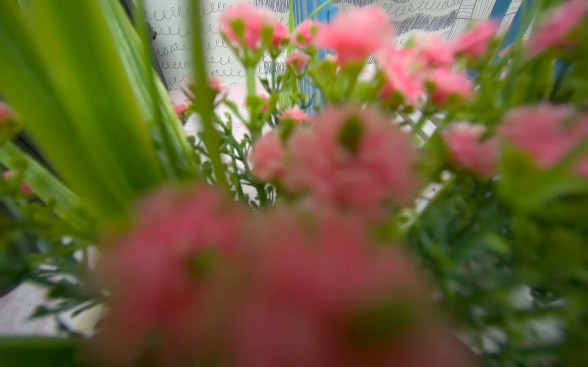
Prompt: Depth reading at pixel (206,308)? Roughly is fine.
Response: Its depth is about 0.06 m.

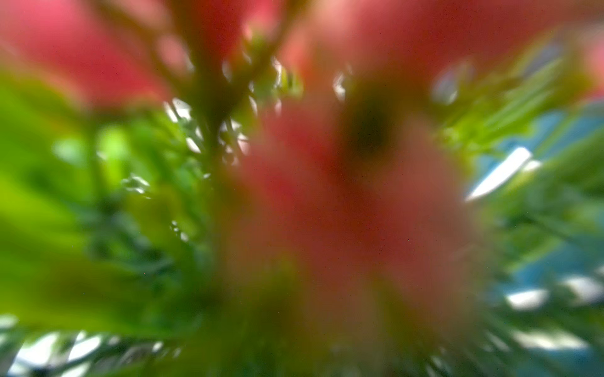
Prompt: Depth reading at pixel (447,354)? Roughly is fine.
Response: Its depth is about 0.07 m.

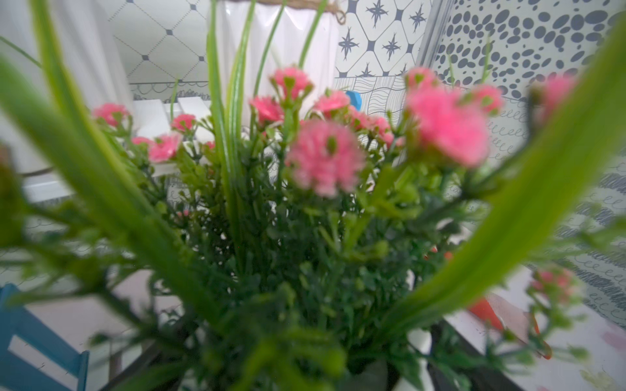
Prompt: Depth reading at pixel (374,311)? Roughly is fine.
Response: Its depth is about 0.07 m.

